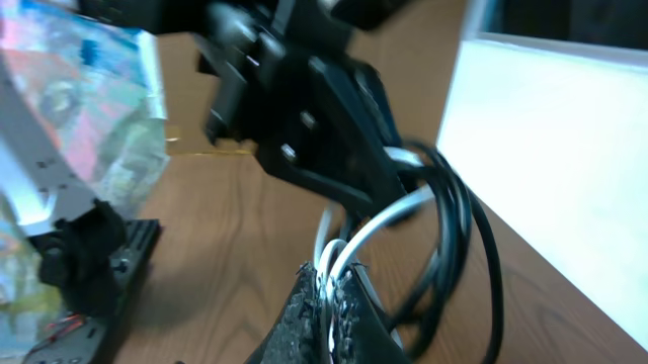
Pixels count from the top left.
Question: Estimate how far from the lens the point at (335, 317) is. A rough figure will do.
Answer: 7 cm

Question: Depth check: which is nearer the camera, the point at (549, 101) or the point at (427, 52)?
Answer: The point at (549, 101)

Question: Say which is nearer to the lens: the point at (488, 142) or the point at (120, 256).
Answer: The point at (120, 256)

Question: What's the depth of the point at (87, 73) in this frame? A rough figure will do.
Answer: 82 cm

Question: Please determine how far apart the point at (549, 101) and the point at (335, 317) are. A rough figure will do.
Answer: 74 cm

